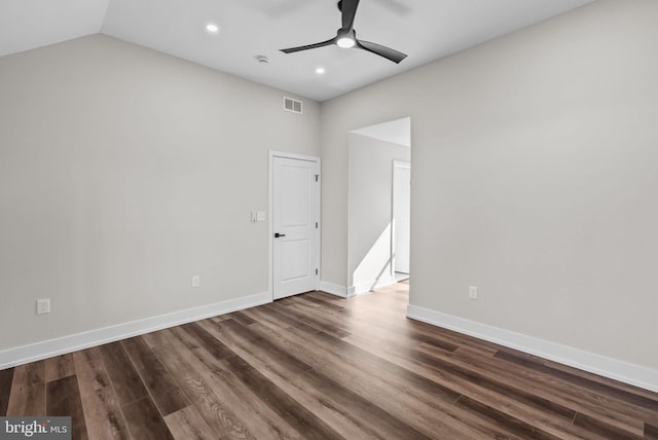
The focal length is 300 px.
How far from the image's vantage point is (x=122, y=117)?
3064 mm

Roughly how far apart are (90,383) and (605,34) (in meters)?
4.87

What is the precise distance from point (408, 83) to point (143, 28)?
2868 millimetres

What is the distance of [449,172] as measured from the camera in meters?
3.39

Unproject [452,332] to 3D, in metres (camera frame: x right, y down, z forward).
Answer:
(1.35, 1.23, 3.30)

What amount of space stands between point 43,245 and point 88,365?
3.70ft

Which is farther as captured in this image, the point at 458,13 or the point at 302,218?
the point at 302,218

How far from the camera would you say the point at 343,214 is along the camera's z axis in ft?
15.1

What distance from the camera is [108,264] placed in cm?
301

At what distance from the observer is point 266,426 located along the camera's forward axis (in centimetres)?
187

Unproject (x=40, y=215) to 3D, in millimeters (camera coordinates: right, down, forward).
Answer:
(-2535, -41, 2662)

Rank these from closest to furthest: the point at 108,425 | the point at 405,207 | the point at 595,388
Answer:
1. the point at 108,425
2. the point at 595,388
3. the point at 405,207

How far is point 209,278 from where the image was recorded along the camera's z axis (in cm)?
373

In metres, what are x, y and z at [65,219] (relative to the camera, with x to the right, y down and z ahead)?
(-2.42, 0.00, 2.78)

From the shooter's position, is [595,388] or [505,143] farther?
[505,143]

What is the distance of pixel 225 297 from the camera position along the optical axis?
3.88 metres

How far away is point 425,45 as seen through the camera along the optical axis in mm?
3137

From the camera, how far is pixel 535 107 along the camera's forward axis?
2779mm

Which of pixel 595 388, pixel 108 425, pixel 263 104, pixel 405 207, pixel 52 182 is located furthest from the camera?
pixel 405 207

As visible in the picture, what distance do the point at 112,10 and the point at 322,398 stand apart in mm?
3572

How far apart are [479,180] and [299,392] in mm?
2620

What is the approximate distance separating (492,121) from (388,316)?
8.14ft
